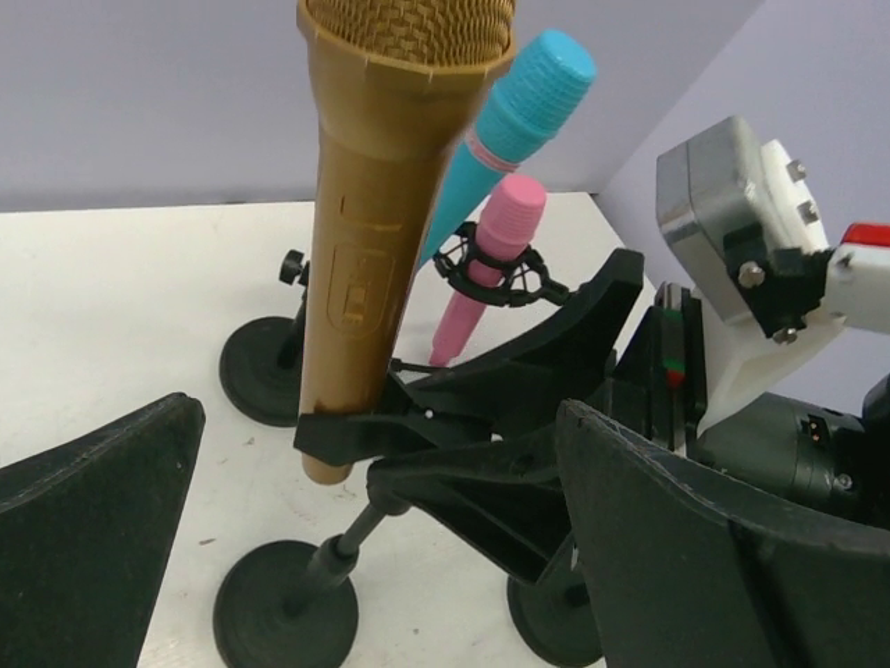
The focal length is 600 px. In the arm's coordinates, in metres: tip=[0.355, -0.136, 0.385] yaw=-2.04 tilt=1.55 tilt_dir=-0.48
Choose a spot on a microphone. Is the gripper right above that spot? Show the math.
Microphone: pixel (380, 237)
Where the gripper would land: (189, 662)
Error right in the picture ~ -0.006 m (as if seen from straight overhead; perspective puts the point's pixel right of the landing spot)
Error up in the picture ~ 0.044 m
Picture right, in the arm's axes = (cos(yaw), sin(yaw)) = (cos(-2.04), sin(-2.04)) = (-0.452, -0.892)
Picture up, in the arm's axes = (-sin(yaw), cos(yaw)) = (0.892, -0.452)
Move = error right * picture right + error up * picture up = -0.006 * (-0.452, -0.892) + 0.044 * (0.892, -0.452) = (0.042, -0.015) m
Target = tip + move = (0.355, -0.136) + (0.042, -0.015) = (0.397, -0.151) m
Distance to move = sqrt(0.042**2 + (-0.015)**2) = 0.045 m
Lined up (within 0.02 m)? 0.045 >= 0.02, so no
